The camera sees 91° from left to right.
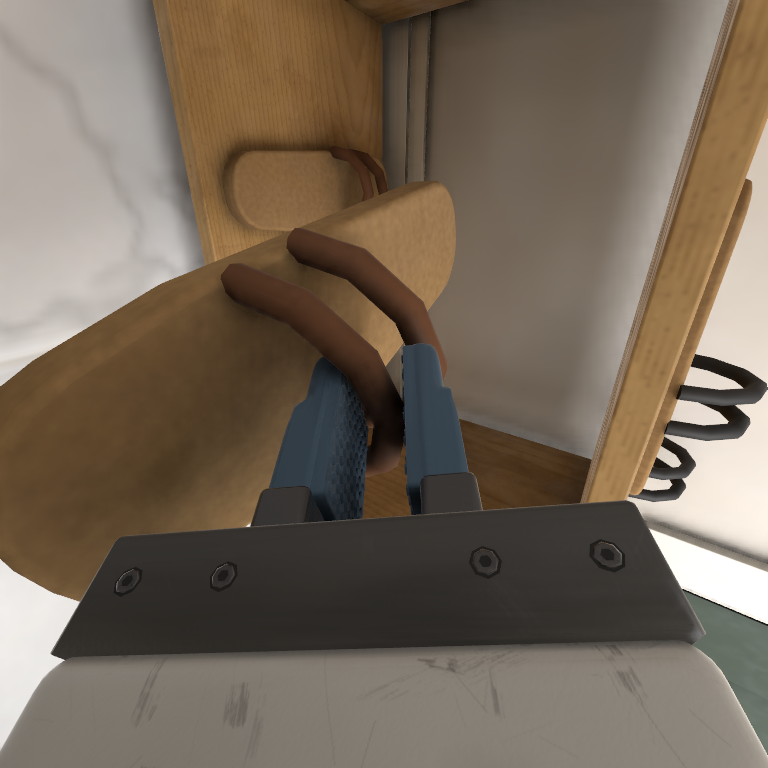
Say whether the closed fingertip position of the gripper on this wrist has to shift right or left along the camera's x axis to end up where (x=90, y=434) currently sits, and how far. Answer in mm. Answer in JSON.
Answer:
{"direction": "left", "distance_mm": 71}

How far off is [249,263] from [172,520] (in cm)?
8.4

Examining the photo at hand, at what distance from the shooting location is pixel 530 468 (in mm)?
506

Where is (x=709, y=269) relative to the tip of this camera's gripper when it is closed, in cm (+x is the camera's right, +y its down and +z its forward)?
(14.5, -5.4, 3.5)

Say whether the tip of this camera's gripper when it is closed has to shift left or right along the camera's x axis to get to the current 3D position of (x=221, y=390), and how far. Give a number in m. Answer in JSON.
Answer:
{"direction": "left", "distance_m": 0.052}

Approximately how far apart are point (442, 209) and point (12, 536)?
22.8 centimetres

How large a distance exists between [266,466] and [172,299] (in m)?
0.071

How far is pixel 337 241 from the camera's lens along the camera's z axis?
0.414ft

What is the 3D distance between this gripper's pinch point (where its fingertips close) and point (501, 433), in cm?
49.3

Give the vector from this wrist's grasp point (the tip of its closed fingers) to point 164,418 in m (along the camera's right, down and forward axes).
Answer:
(-0.062, 0.007, -0.025)

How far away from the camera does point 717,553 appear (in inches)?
18.96

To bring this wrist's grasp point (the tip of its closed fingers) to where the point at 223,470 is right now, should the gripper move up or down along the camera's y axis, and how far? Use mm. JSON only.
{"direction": "down", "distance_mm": 27}

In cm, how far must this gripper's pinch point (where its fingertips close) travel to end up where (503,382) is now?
48.5

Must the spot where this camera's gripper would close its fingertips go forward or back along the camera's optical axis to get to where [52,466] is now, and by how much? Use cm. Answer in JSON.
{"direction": "back", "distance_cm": 4.5}

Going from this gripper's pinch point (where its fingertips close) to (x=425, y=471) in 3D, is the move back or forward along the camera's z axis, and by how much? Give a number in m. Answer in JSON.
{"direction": "back", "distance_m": 0.052}

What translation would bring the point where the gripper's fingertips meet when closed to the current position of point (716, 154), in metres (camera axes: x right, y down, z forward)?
(0.135, -0.096, 0.021)

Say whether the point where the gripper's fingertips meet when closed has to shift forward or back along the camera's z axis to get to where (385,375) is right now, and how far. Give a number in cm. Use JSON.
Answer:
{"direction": "back", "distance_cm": 2.1}

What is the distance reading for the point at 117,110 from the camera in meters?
0.334

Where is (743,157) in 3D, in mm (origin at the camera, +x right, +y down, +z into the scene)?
(143, -90, 148)

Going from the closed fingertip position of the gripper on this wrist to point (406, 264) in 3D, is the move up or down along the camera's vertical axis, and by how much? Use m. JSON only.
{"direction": "up", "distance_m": 0.067}
